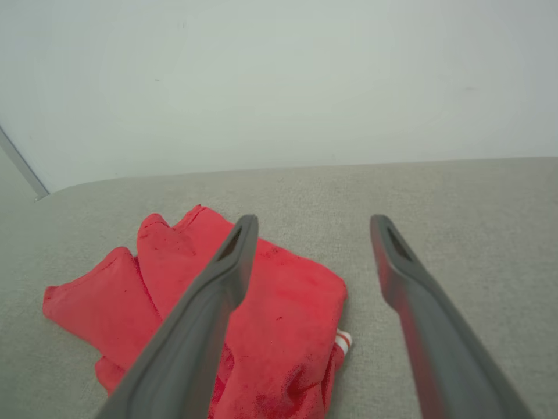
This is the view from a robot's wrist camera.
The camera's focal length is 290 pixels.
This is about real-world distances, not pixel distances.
straight-line distance the spot at column 325, row 373 to the spot at column 545, row 365:
15 cm.
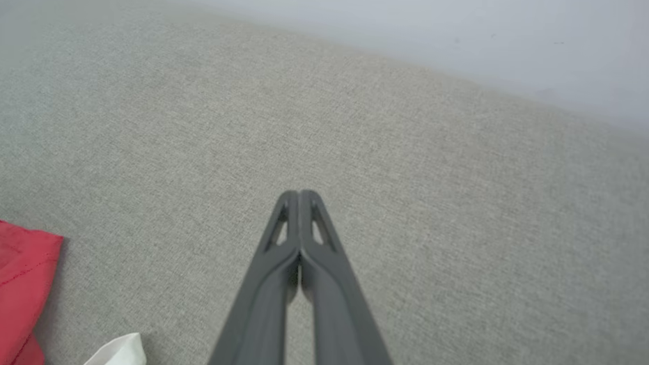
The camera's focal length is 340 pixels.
straight-line distance the spot at column 286, row 182 to the spot at column 21, row 66:
36 cm.
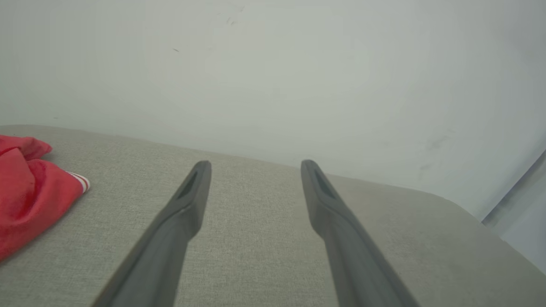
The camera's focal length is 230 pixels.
straight-line distance the spot at column 356, row 87 to the spot at column 256, row 23:
31 cm.
